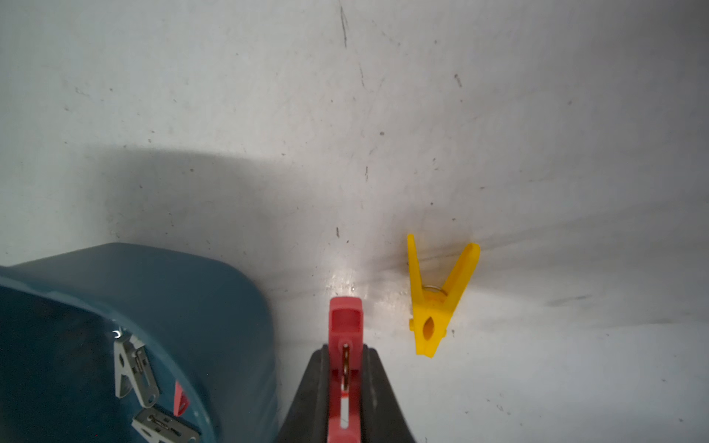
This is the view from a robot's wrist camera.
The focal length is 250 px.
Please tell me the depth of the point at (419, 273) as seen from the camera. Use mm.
114 mm.
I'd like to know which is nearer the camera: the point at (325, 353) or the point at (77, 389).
The point at (325, 353).
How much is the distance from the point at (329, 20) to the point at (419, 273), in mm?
111 mm.
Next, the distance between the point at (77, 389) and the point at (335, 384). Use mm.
223 mm.
